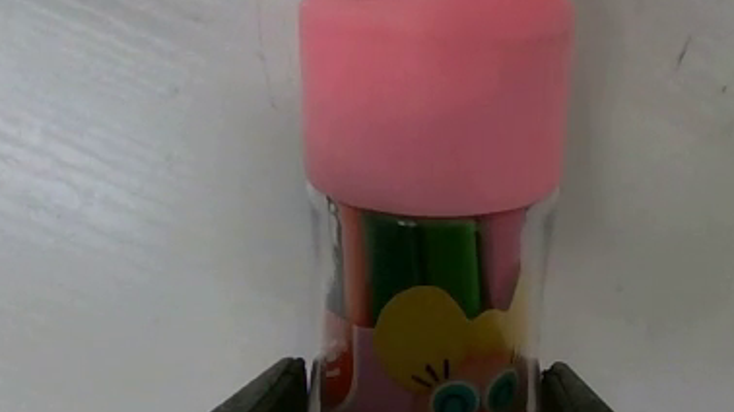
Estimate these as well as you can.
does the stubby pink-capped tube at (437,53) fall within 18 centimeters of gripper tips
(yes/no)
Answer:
Yes.
